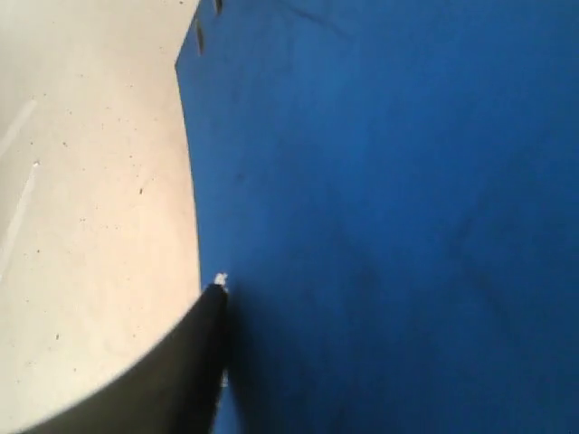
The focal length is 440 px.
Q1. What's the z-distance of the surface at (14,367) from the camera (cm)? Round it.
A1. About 27 cm.

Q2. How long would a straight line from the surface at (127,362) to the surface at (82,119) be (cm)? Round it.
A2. Somewhere around 18 cm.

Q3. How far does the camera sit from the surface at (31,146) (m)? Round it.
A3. The depth is 0.36 m.

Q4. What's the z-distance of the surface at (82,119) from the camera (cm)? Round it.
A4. Around 32 cm.

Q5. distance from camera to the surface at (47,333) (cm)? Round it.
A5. I'd estimate 26 cm.

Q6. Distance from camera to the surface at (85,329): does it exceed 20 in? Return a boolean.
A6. false

